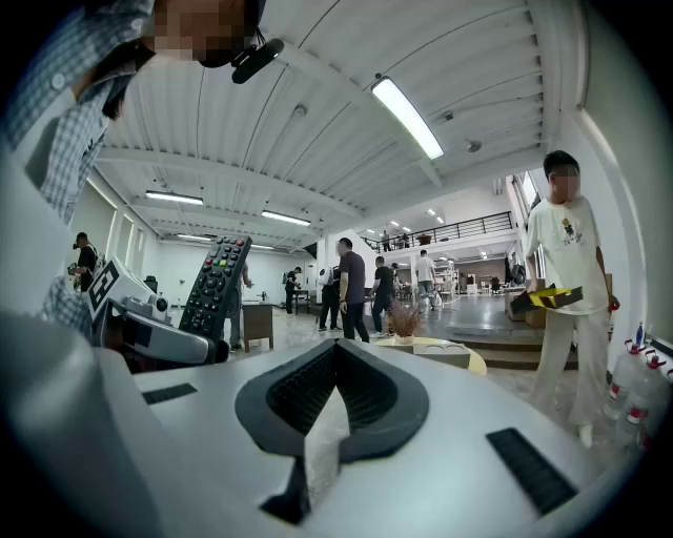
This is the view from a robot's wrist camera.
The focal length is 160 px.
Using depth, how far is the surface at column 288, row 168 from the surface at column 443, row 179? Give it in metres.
2.58 metres.
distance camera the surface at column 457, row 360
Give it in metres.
0.50 metres.
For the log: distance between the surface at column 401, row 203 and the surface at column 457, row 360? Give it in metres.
3.05 metres.
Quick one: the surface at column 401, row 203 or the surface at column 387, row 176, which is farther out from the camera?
The surface at column 401, row 203.
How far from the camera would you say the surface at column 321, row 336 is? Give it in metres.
3.00 metres.
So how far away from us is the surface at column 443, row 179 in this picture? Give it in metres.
2.25 metres.
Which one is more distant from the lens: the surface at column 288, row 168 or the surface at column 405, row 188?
The surface at column 405, row 188.
